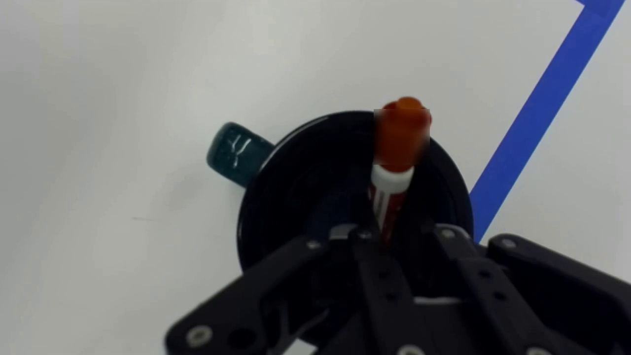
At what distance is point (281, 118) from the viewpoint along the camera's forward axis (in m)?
0.245

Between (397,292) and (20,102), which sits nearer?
(397,292)

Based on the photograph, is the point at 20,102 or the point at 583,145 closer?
the point at 20,102

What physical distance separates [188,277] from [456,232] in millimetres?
180

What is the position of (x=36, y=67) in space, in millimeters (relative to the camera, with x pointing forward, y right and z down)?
(232, -181, -72)

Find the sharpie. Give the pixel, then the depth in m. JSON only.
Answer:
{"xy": [392, 182], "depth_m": 0.142}

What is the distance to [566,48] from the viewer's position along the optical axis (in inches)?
10.31

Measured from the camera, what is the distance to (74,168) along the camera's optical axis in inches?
9.20

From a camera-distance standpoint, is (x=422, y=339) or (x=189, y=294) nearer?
(x=422, y=339)

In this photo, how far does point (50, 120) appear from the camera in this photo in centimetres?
23.3

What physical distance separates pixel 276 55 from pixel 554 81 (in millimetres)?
199

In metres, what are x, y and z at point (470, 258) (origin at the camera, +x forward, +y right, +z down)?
(0.106, 0.044, 0.023)

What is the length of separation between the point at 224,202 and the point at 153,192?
46 millimetres

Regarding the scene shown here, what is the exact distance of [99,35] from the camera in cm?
23.5

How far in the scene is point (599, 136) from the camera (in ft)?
0.865

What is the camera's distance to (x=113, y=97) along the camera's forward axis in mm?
236

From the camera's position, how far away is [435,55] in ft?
0.832

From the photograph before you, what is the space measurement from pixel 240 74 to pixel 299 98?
0.139 feet
